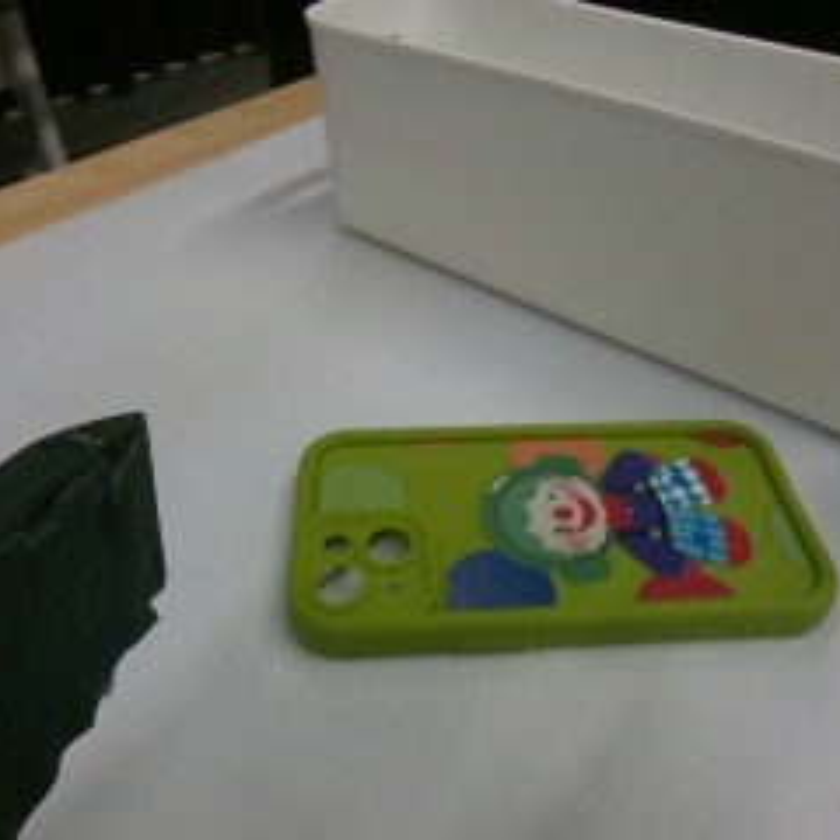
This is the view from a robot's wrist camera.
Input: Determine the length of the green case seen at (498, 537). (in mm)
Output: About 148 mm.
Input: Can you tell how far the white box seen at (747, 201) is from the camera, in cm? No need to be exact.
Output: About 23 cm.
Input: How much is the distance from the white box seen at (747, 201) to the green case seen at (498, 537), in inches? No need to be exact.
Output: About 5 in.
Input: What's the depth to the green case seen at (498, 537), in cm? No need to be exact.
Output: About 22 cm.
